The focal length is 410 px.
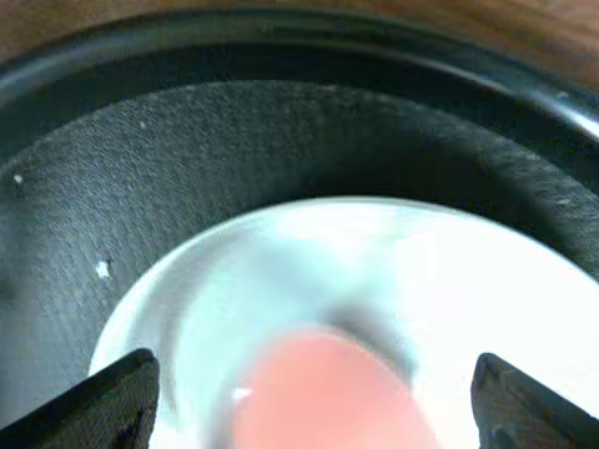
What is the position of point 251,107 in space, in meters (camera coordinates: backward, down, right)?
(-0.122, -0.035, -0.014)

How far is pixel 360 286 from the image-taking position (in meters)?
0.130

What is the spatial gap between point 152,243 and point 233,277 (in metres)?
0.031

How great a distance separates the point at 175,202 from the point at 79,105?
0.041 meters

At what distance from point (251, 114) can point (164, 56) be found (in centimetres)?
2.8

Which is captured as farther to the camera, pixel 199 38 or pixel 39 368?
pixel 39 368

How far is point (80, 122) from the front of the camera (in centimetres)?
13.1

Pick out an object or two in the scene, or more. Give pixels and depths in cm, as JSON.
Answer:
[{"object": "plate", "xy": [516, 299], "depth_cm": 11.8}, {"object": "pink cup", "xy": [323, 393], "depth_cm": 14.5}]

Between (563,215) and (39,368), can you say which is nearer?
(563,215)

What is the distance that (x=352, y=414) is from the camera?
145 millimetres

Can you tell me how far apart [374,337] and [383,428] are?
3.6 centimetres

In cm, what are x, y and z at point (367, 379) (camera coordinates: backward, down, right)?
(-14.1, 5.4, 2.4)

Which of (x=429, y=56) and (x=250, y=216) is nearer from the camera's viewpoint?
(x=429, y=56)

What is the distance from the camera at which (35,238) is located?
147 millimetres

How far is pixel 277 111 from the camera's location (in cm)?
12.1

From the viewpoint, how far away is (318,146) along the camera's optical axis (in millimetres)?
122

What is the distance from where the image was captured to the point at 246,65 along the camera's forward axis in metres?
0.113

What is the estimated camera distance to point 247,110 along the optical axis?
0.401 ft
